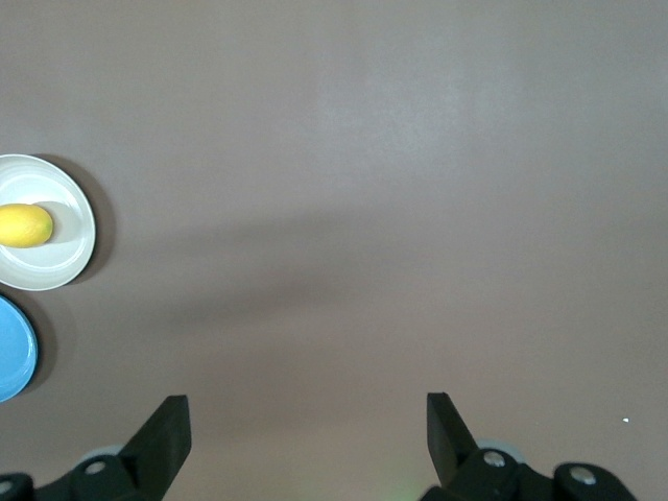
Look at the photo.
The distance between the lens and the surface at [375, 482] is 0.673 metres.
As far as I can tell, the surface at [356, 317] is 0.620 metres from the camera.
As far as I can tell, the surface at [195, 81] is 0.557 metres from the camera.
Between the surface at [308, 353] and the surface at [356, 317], the distance is 0.095 metres.
Measured from the camera, the surface at [42, 58] is 0.555 metres away.
